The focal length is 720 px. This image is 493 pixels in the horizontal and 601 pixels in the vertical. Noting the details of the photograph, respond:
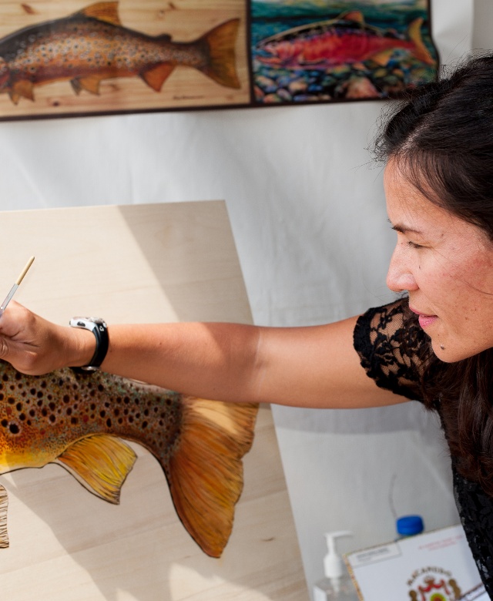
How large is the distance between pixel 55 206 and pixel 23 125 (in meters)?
0.16

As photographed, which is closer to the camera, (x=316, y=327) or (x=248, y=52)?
(x=316, y=327)

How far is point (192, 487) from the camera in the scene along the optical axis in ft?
3.66

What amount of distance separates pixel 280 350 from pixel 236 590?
378mm

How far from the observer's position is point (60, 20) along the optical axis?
1.32m

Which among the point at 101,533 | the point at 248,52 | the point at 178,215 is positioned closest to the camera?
the point at 101,533

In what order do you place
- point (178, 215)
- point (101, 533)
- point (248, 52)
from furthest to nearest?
1. point (248, 52)
2. point (178, 215)
3. point (101, 533)

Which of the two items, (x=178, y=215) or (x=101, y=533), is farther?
(x=178, y=215)

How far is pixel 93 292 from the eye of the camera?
109 cm

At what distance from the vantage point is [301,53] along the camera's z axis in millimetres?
1594

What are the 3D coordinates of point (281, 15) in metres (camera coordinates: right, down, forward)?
(0.08, -0.62, 1.55)

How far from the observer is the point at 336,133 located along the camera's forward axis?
1.67m

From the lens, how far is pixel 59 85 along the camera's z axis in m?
1.34

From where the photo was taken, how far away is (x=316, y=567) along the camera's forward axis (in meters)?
1.61

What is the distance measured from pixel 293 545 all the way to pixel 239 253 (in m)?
0.66

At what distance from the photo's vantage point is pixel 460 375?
1.13 meters

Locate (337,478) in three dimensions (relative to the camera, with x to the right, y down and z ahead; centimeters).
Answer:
(21, 41, 165)

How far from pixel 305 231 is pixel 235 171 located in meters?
0.22

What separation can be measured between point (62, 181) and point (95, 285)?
0.39m

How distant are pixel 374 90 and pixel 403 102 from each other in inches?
27.6

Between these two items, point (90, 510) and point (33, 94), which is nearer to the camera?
point (90, 510)

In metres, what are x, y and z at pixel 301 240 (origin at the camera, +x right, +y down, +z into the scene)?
(0.13, -0.14, 1.64)

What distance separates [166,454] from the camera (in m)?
1.10
